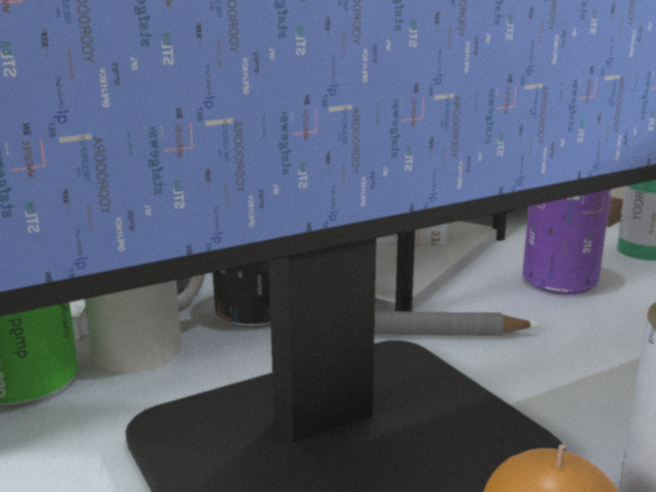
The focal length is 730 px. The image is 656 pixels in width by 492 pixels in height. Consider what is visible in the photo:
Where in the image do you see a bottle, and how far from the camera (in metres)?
[651, 219], 0.703 metres

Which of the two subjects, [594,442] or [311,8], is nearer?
[311,8]

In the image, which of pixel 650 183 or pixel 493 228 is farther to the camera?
pixel 493 228

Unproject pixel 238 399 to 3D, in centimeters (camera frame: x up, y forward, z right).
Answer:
(-9.8, 46.6, -5.7)

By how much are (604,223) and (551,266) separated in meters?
0.056

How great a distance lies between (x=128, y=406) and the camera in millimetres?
476

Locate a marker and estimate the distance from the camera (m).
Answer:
[447, 323], 0.561 m

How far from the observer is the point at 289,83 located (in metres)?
0.343

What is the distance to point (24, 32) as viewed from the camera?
279 mm

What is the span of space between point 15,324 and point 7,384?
0.042 m

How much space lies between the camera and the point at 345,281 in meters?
0.408

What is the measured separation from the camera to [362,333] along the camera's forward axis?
0.426 meters

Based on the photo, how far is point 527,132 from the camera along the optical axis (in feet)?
1.411

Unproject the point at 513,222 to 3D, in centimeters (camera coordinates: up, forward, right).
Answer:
(2.7, 82.8, 20.7)

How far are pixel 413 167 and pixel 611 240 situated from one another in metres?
0.450

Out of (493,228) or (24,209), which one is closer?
(24,209)

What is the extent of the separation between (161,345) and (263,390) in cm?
9.3

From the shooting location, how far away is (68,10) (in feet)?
0.934

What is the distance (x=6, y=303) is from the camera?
0.306 meters
